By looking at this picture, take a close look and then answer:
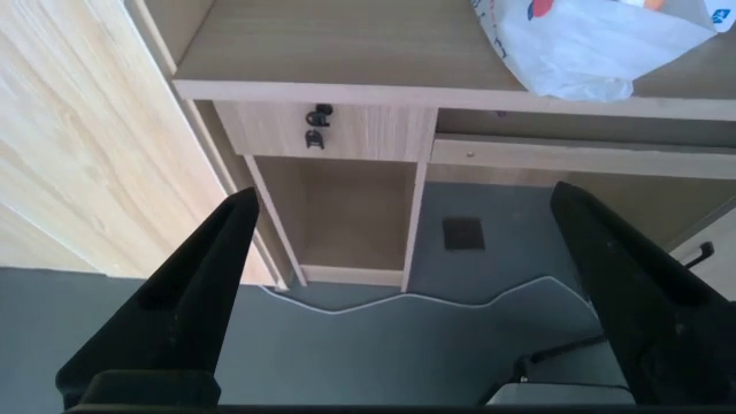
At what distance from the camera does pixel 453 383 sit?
928 mm

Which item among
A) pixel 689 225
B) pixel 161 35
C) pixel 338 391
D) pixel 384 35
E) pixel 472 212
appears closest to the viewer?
pixel 161 35

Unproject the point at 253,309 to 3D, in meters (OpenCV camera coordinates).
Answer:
(-0.298, 0.256, 1.043)

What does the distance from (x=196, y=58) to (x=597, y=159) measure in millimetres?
555

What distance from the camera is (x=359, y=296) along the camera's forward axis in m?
1.058

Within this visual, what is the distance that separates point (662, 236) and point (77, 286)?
1447 mm

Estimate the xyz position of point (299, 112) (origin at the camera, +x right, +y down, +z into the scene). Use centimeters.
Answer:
(-8.5, -13.4, 50.7)

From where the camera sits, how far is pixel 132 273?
987 millimetres

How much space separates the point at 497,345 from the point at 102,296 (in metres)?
1.067

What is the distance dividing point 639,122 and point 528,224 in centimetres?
69.6

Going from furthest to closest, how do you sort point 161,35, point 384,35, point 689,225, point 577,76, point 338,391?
point 338,391 > point 689,225 > point 384,35 > point 161,35 > point 577,76

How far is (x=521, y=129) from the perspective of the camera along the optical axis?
0.534m

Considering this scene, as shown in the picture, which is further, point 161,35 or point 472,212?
point 472,212

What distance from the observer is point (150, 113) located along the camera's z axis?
20.44 inches

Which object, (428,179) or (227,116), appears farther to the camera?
(428,179)

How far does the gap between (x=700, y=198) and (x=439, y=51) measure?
0.569 meters

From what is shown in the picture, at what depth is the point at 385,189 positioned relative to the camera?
3.648 ft

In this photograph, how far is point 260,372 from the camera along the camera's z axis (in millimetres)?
952

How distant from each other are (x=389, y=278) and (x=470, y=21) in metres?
0.655

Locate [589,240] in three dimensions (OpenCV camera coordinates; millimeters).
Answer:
(62, 7, 107)

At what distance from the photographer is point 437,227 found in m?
1.177

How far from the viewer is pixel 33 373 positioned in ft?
3.154

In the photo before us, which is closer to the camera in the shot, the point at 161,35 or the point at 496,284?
the point at 161,35
